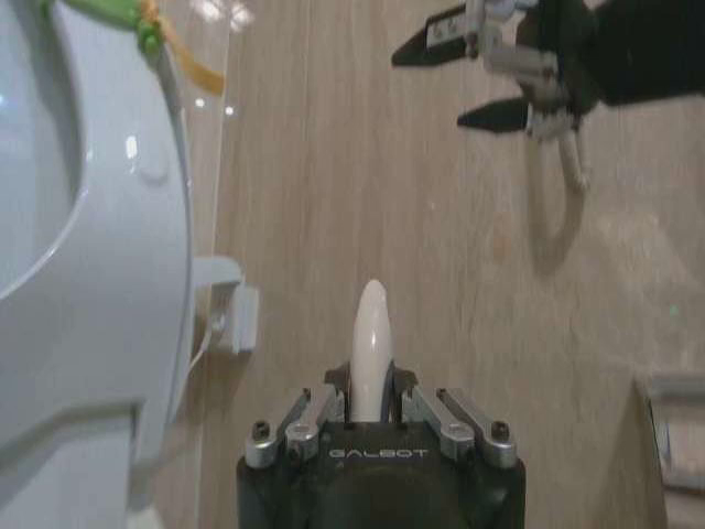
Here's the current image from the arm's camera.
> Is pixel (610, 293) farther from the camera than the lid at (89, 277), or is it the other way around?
Pixel (610, 293)
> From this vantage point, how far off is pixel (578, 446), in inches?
Approximately 15.6 in
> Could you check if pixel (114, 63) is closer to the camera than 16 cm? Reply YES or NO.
NO
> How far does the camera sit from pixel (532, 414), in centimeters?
Approximately 42.5 cm
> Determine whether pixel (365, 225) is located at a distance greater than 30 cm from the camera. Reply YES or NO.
YES
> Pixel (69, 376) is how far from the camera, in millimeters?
Approximately 257 mm
